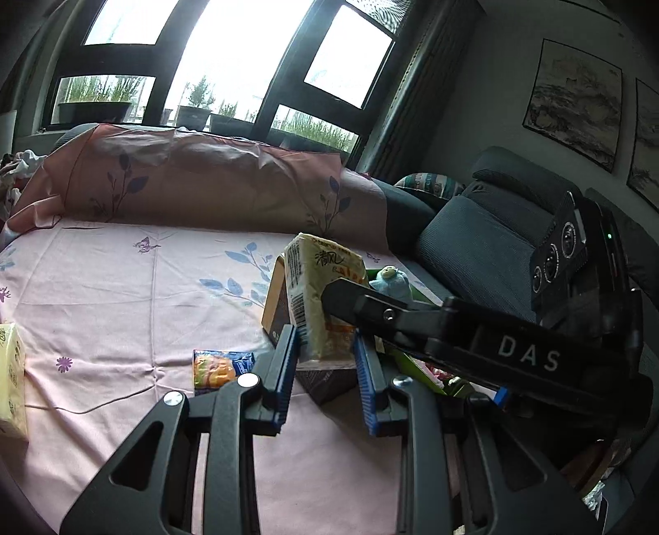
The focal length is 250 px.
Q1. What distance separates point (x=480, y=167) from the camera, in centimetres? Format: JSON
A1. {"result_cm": 93.4}

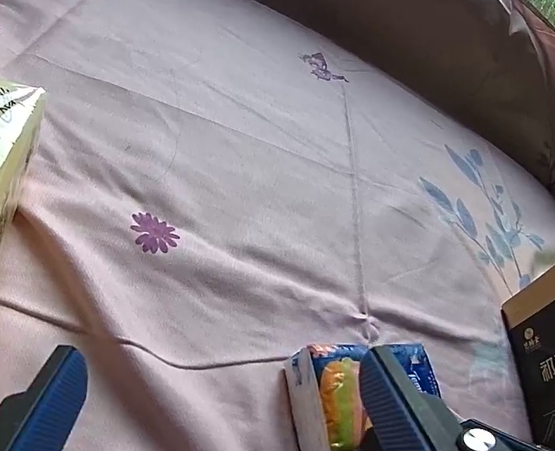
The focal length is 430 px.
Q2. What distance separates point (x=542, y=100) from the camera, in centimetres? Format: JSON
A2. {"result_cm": 56.3}

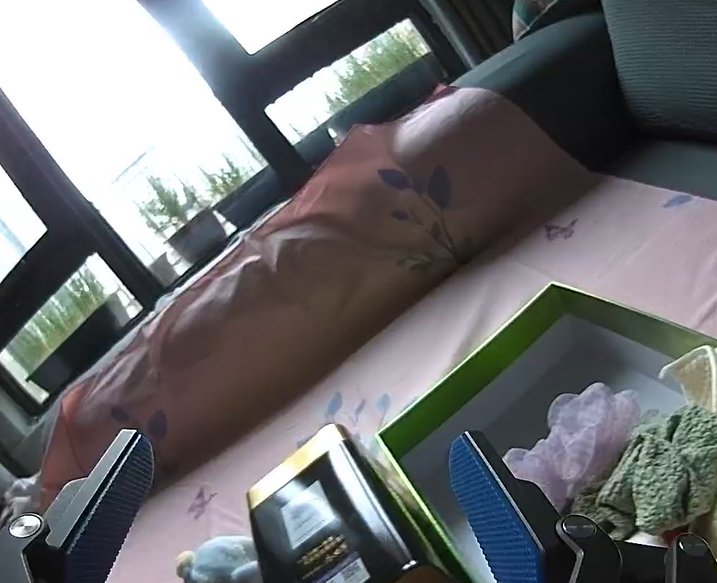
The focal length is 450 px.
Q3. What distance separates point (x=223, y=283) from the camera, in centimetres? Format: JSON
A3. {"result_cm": 66.2}

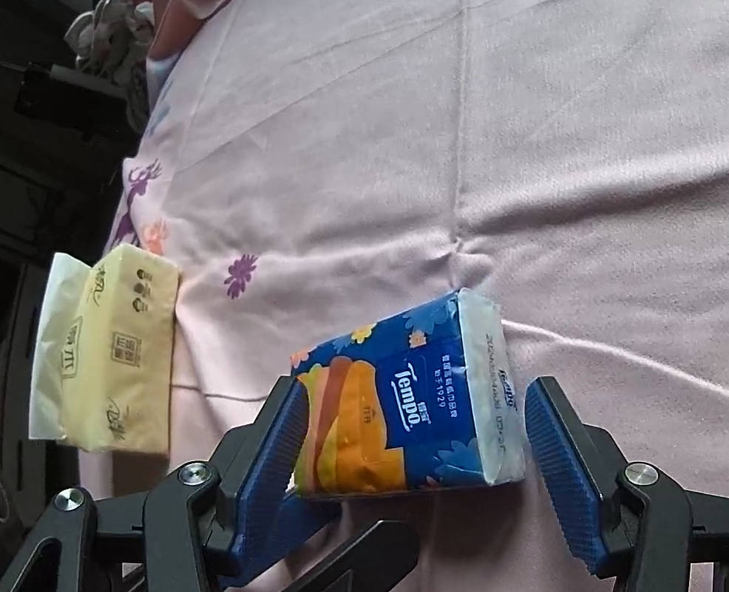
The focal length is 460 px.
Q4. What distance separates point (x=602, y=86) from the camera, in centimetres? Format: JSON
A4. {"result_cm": 12.4}

